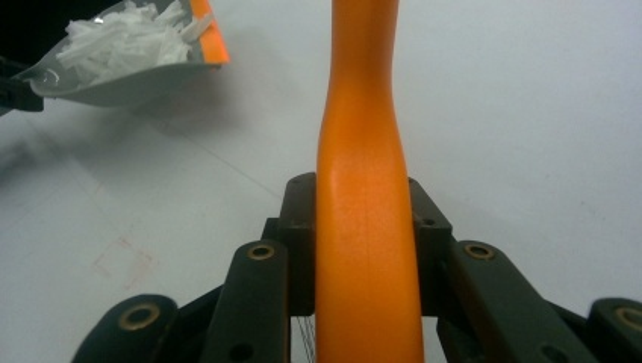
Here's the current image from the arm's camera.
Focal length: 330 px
1. Work out how far the spot at 577,251 is from the camera's viewpoint.
16.1 cm
2. How far is the spot at 326,288 located from the spot at 527,142?
19.3 cm
3. In this picture, how far from the camera is the spot at 486,283?
6.1 cm
4. How far is the spot at 514,40 from me, looking through this camera?
26.7 cm
5. How far away from the viewer does the spot at 193,218 sit?
23.5 cm
